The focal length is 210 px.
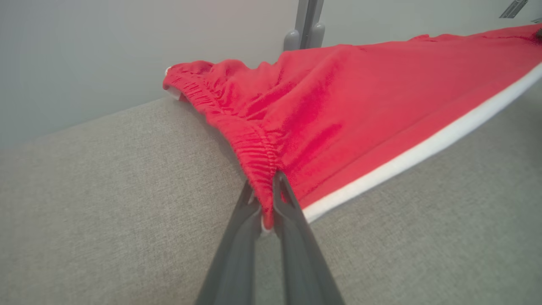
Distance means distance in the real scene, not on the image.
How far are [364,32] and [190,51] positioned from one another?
44.5 cm

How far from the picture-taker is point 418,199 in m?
0.15

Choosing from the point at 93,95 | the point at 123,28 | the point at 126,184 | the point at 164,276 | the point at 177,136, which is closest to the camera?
the point at 164,276

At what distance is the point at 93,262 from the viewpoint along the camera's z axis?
0.12 meters

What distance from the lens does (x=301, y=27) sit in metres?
0.44

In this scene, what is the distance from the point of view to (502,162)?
0.17 m

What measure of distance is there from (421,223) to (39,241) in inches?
9.71

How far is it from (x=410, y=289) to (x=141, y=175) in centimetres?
18.9

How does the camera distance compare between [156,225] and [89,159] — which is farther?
[89,159]

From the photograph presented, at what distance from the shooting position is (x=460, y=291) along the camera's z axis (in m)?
0.12

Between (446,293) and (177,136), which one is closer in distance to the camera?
(446,293)

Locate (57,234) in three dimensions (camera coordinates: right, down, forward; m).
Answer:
(-0.132, 0.046, 0.123)

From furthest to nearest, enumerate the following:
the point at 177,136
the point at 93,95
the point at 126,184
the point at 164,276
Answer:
the point at 93,95 > the point at 177,136 > the point at 126,184 > the point at 164,276

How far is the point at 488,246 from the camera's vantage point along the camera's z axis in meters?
0.14

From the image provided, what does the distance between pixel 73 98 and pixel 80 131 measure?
0.28 meters

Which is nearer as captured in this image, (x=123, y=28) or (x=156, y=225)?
(x=156, y=225)

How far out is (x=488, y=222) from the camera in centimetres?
14.5

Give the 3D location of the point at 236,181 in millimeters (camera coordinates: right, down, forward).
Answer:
(-24, 14, 148)

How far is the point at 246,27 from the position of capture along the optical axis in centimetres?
42.3

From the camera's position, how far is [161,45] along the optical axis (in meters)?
0.37

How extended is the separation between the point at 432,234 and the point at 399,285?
4.4 centimetres

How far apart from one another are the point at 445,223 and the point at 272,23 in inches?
18.14

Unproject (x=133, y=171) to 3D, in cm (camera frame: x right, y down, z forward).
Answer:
(-9.8, 0.7, 14.9)
